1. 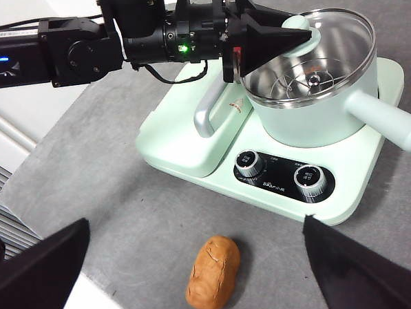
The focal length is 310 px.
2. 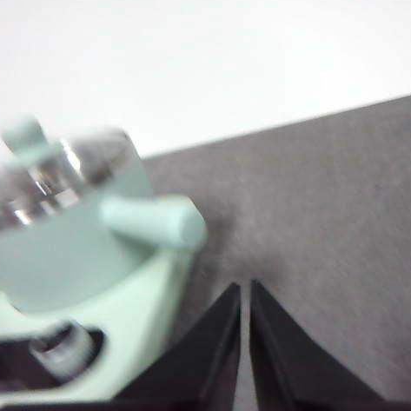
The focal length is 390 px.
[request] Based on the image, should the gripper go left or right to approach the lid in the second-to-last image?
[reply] right
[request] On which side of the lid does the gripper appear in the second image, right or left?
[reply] right
